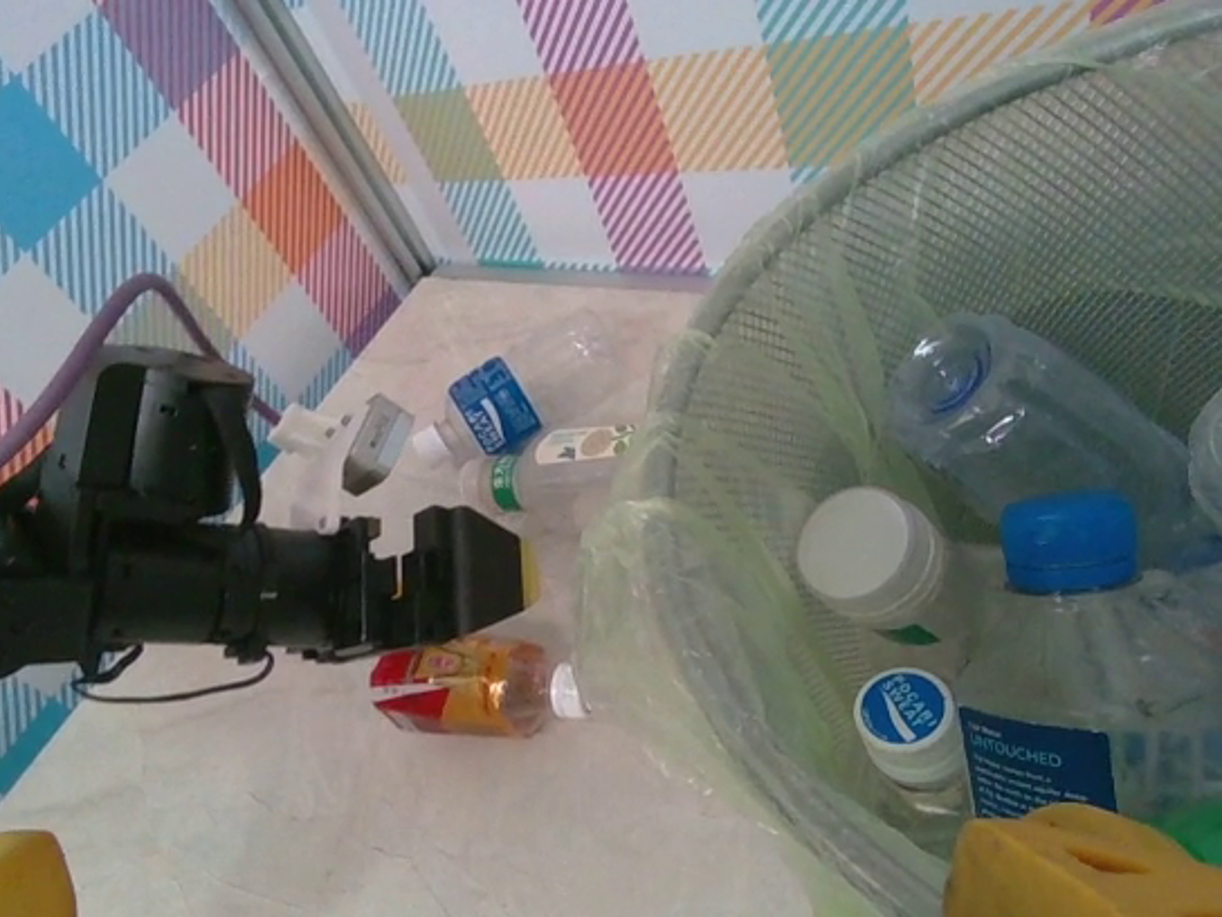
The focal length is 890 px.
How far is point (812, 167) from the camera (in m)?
0.596
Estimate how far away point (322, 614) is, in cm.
40.7
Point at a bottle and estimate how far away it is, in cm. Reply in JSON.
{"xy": [1090, 686], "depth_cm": 23.2}
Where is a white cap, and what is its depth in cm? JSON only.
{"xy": [904, 709], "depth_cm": 27.4}
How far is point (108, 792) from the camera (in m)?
0.644
